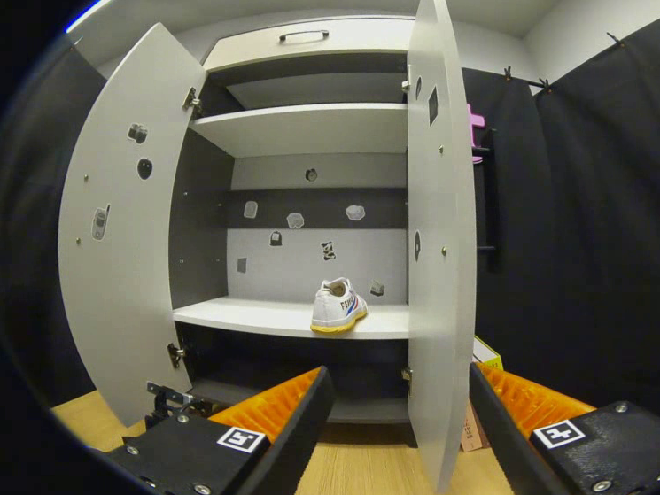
> Check if the surface at (553, 196) is closer to camera than the shelf at (283, 319). (yes/no)
no
> What depth would a depth sensor at the camera report for the surface at (475, 347)?
533mm
> Find the distance between the surface at (558, 423) and the camera.
56mm
> Please identify which of the surface at (547, 60) and the surface at (482, 133) is nearest the camera.
the surface at (482, 133)
> What's the depth of the surface at (482, 331) in this frame?
825mm
> From this vantage point, how far off is the surface at (345, 403)?
505mm
> Tell me the distance between the shelf at (283, 319) and the surface at (558, 423).
542mm
